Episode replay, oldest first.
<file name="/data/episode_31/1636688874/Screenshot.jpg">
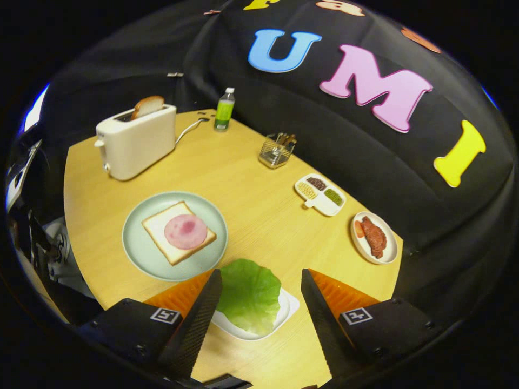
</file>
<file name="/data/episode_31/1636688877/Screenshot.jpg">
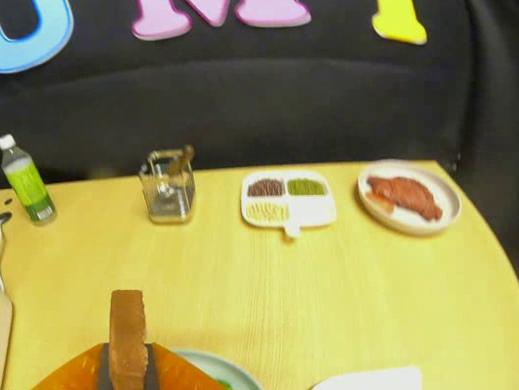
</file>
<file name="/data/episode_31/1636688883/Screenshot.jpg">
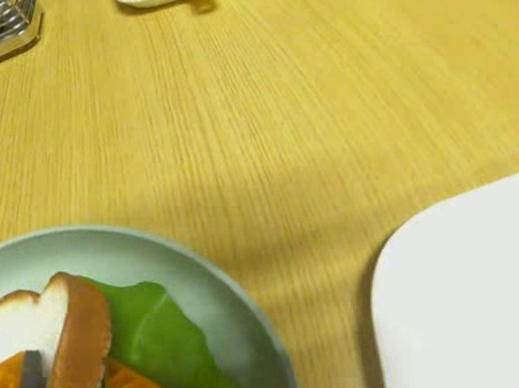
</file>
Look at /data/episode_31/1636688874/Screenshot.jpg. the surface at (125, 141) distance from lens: 29.0 cm
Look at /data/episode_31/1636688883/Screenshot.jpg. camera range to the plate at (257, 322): 16.5 cm
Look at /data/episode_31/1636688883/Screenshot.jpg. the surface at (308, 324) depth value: 18.4 cm
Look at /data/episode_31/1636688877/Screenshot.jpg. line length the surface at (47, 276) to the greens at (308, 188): 48.4 cm
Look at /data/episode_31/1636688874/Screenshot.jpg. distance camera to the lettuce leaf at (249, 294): 23.4 cm
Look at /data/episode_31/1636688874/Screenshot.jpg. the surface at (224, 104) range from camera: 59.2 cm
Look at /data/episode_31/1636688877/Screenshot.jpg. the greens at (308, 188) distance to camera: 59.3 cm
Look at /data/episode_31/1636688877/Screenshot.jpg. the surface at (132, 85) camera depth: 61.1 cm
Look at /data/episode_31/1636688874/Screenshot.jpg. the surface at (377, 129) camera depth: 46.9 cm
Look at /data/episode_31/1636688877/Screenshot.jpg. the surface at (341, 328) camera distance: 35.3 cm
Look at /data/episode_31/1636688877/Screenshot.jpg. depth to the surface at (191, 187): 56.7 cm
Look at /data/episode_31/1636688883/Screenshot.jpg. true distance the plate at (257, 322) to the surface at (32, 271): 11.5 cm
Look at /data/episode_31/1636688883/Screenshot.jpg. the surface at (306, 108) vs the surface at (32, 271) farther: the surface at (306, 108)
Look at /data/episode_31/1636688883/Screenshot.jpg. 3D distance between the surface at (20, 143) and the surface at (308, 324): 24.0 cm
